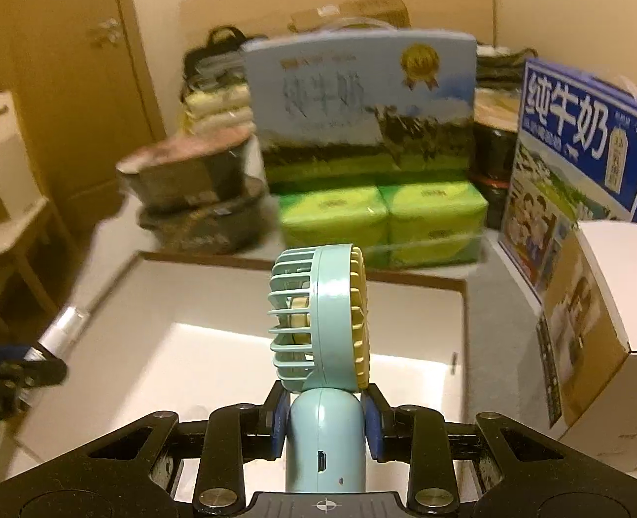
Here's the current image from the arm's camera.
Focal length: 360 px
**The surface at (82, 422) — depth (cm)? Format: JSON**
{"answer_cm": 28.9}

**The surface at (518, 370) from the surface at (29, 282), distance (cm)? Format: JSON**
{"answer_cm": 147.0}

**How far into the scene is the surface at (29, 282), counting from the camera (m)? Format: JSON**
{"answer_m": 1.054}

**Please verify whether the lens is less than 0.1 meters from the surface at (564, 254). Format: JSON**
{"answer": false}

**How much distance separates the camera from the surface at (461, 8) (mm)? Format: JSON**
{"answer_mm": 1266}

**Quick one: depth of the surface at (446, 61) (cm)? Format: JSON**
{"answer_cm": 37.4}

